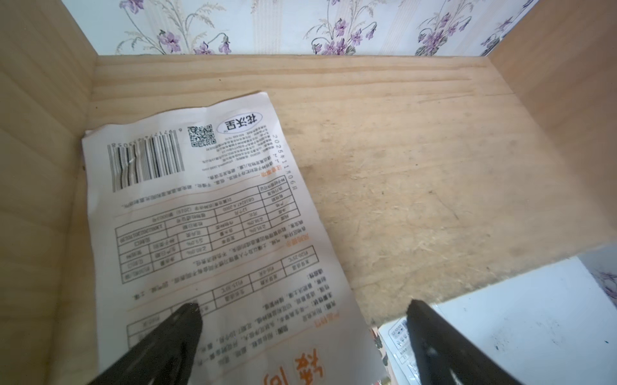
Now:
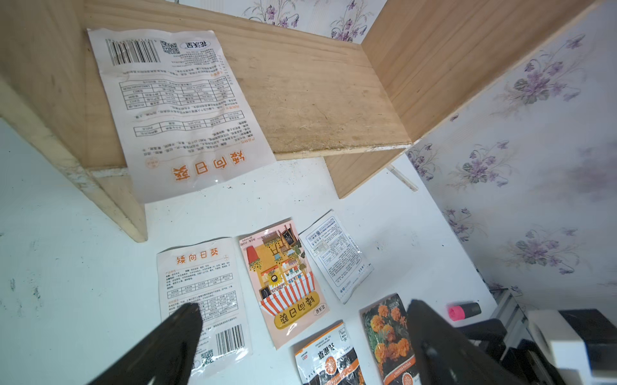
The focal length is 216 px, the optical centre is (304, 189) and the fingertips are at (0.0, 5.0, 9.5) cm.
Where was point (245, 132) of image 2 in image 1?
[321, 296]
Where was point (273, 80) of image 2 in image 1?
[360, 157]
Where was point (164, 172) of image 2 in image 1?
out of view
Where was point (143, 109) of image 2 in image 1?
[148, 277]
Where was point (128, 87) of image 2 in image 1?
[128, 236]
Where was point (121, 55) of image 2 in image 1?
[127, 169]
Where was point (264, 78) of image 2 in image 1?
[345, 156]
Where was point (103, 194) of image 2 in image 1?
out of view
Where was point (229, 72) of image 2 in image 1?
[290, 165]
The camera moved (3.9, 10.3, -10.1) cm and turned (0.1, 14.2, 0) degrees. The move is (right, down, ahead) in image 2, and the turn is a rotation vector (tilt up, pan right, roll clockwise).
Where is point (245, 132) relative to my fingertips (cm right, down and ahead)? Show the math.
Same point in image 1: (321, 296)
Lens distortion: small
Without the rotation = (321, 296) rotated by (-0.1, -14.2, 0) degrees = (267, 298)
Disparity in y = 298 − 132 = 166 px
Pixels from centre = 298 − 189 = 109 px
Depth = (focal length × move down − pixels from centre × move ahead) / disparity = (216 × 10.3 − 109 × (-10.1)) / 166 = (2224.8 − (-1100.9)) / 166 = 3325.7 / 166 = 20.0 cm
Right of the camera ≈ -5.5 cm
Down from the camera ≈ -5.0 cm
Offset = (right, down, depth) − fingertips = (-5.5, -5.0, 20.0) − (0.0, 5.0, 9.5) = (-5.5, -10.0, 10.5) cm
Between the fingers? no
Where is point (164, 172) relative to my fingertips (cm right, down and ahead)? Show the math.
Same point in image 1: out of view, so can't triangulate
Depth by eye ≈ 17.0 cm
Right of the camera = (x − centre x) × depth / focal length = (164 − 304) × 17.0 / 216 = -11.0 cm
Down from the camera = (y − centre y) × depth / focal length = (172 − 189) × 17.0 / 216 = -1.3 cm
Offset = (right, down, depth) − fingertips = (-11.0, -1.3, 17.0) − (0.0, 5.0, 9.5) = (-11.0, -6.3, 7.5) cm
Between the fingers? no
